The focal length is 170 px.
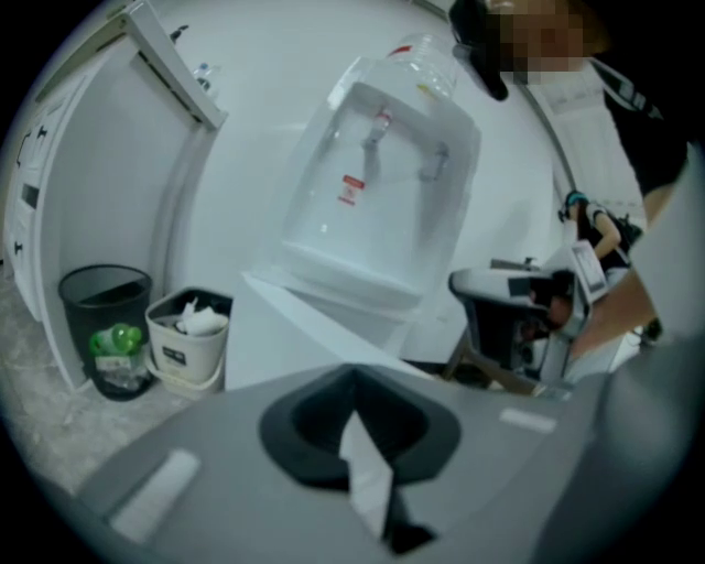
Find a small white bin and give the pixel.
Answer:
(187,340)

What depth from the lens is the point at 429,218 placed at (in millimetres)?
270

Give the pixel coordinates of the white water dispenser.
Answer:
(380,182)

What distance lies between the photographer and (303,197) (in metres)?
0.212

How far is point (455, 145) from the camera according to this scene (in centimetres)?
23.1

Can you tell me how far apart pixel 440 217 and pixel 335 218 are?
18.5 centimetres

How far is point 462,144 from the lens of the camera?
22.5cm

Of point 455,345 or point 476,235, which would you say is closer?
point 476,235

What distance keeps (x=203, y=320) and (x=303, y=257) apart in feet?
1.096

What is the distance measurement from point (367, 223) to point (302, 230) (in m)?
0.099

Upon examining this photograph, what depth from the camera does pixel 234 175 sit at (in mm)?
412

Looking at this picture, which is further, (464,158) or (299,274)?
(464,158)

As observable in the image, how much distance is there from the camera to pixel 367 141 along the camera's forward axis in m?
0.222

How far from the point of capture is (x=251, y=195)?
0.443 m

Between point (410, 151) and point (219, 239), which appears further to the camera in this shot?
point (219, 239)

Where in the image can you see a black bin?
(105, 325)

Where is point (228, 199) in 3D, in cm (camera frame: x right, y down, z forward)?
(-40.0, -26.2, 42.6)

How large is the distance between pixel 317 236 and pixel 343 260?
0.171ft

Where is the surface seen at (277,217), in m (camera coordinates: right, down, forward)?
(-0.097, -0.081, 0.192)

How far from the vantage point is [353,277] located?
0.198 meters
